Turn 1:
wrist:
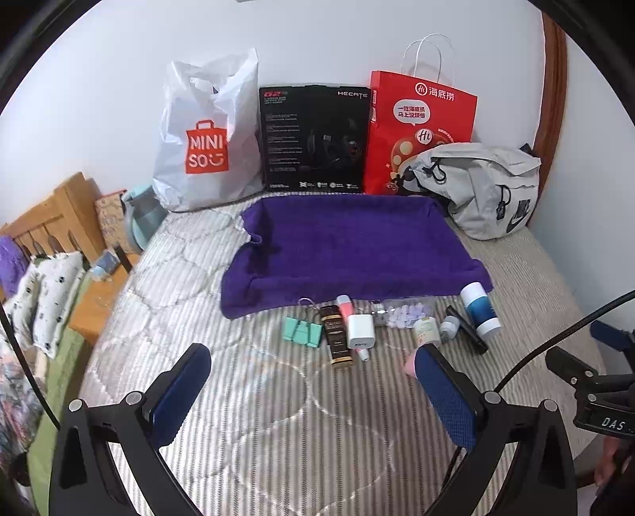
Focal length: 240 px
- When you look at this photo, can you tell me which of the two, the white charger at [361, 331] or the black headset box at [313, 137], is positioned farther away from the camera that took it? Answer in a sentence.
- In terms of distance to the camera, between the white charger at [361, 331] and the black headset box at [313, 137] the larger belongs to the black headset box.
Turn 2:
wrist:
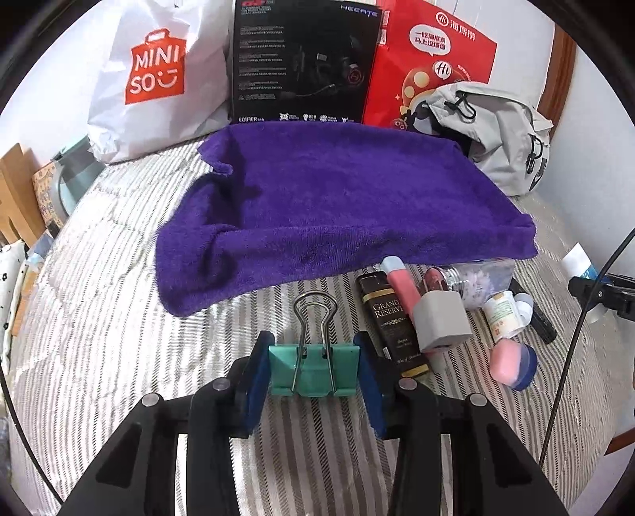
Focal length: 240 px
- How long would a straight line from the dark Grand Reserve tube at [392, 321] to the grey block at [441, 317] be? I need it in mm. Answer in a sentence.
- As the crow flies, the dark Grand Reserve tube at [392, 321] to the grey block at [441, 317] is 32 millimeters.
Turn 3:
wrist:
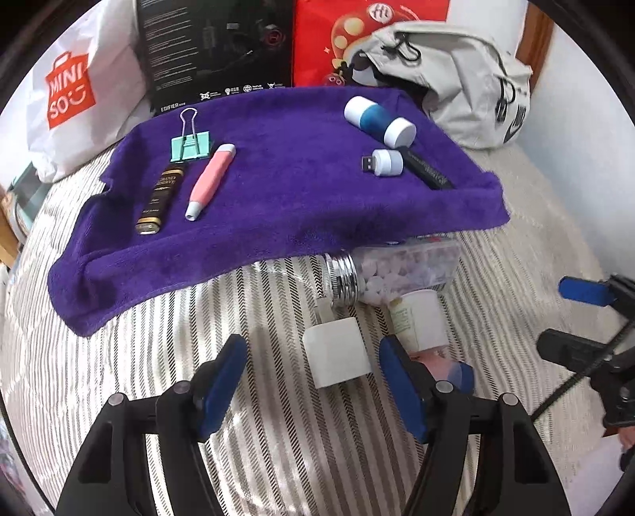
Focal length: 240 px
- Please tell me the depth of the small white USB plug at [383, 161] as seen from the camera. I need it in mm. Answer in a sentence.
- Measured from the camera, the small white USB plug at [383, 161] is 178 millimeters away.
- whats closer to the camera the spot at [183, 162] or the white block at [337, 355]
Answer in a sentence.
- Of the spot at [183, 162] and the white block at [337, 355], the shallower in depth is the white block at [337, 355].
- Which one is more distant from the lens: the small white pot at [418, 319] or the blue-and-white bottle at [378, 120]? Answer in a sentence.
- Of the small white pot at [418, 319] and the blue-and-white bottle at [378, 120], the one farther from the camera is the blue-and-white bottle.
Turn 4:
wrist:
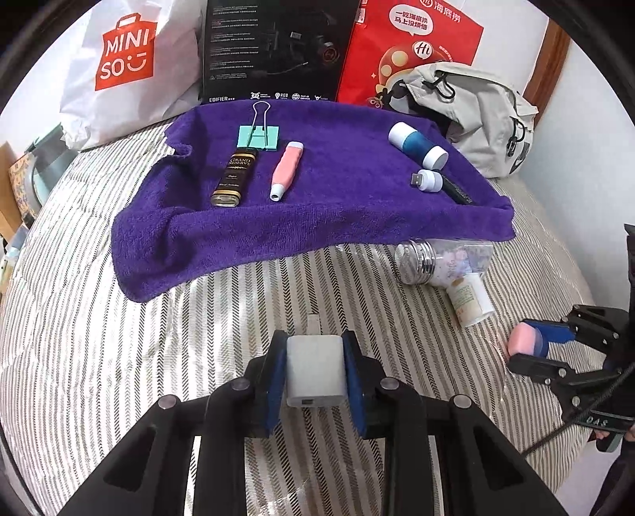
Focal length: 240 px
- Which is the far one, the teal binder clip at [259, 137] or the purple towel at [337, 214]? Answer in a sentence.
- Of the teal binder clip at [259, 137] and the purple towel at [337, 214], the more distant from the viewpoint is the teal binder clip.
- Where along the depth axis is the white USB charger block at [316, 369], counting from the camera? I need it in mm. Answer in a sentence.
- The z-distance from the camera to the white USB charger block at [316, 369] is 97 millimeters.
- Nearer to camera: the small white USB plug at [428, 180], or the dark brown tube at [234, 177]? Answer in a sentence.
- Of the two, the small white USB plug at [428, 180] and the dark brown tube at [234, 177], the one nearest the camera is the dark brown tube.
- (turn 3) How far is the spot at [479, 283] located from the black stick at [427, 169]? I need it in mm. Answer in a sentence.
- The spot at [479, 283] and the black stick at [427, 169] are 112 millimeters apart.
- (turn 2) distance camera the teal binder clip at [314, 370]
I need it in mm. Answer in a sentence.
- Looking through the camera, the teal binder clip at [314, 370] is about 102 millimeters away.
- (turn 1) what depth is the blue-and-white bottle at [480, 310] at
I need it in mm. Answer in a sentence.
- The camera is separated from the blue-and-white bottle at [480, 310] by 260 millimeters.
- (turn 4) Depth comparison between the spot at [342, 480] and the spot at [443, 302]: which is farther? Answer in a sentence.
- Of the spot at [342, 480] and the spot at [443, 302], the one sitting further away is the spot at [443, 302].
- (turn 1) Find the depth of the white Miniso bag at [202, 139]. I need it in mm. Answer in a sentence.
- The distance between the lens and the white Miniso bag at [202, 139] is 353 millimeters.
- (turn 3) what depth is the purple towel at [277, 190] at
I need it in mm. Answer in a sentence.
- The purple towel at [277, 190] appears at a camera distance of 178 millimeters.
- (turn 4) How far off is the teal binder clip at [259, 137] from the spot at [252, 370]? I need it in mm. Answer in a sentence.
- The spot at [252, 370] and the teal binder clip at [259, 137] sit about 222 millimeters from each other.
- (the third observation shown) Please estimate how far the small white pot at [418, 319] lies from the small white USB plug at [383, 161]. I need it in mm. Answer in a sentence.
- The direct distance between the small white pot at [418, 319] and the small white USB plug at [383, 161] works out to 132 millimeters.
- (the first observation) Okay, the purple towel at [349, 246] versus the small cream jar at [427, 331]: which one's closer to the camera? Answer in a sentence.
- Between the purple towel at [349, 246] and the small cream jar at [427, 331], the one that comes first in depth is the small cream jar.
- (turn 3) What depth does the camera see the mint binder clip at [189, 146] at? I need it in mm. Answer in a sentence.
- The mint binder clip at [189, 146] is at a depth of 189 millimeters.
